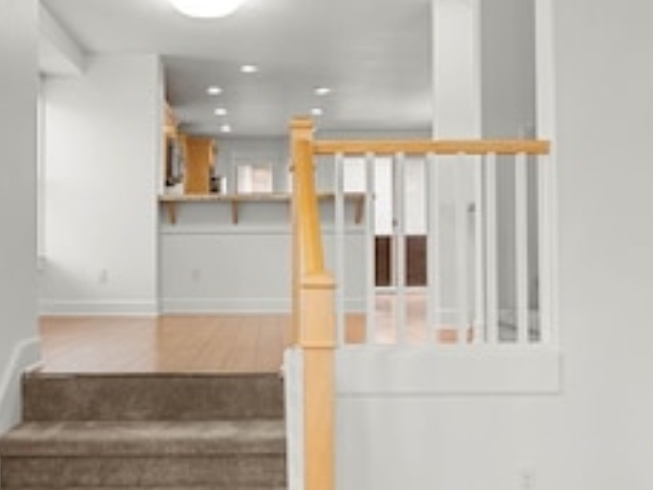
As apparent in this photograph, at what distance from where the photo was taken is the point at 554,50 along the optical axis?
12.0 feet

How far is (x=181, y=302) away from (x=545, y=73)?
4.74 m

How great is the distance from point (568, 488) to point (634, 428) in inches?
13.7

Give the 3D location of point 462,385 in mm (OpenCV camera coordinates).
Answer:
(523, 554, 3530)

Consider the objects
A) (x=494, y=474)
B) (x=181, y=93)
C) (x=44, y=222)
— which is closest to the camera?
(x=494, y=474)

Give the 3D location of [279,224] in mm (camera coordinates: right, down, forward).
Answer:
(-434, -165, 7896)

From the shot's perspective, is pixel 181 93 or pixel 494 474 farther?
pixel 181 93

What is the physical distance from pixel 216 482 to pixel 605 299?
168 centimetres

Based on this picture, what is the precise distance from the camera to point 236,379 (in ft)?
11.5

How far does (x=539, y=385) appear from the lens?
11.7 feet

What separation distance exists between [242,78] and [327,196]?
4.96 feet

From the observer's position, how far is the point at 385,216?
13.0m

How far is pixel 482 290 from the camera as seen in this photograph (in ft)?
12.0

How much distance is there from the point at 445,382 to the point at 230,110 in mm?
7404

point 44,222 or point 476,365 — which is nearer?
point 476,365

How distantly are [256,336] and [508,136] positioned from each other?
1841 millimetres

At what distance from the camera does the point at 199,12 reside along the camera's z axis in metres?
5.48

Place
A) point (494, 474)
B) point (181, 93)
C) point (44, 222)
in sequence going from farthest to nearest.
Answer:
point (181, 93), point (44, 222), point (494, 474)

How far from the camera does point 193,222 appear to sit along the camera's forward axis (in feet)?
25.9

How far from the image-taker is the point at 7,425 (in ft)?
10.3

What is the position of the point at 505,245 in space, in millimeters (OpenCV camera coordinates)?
(968, 9, 5010)

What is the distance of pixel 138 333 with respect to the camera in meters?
5.63
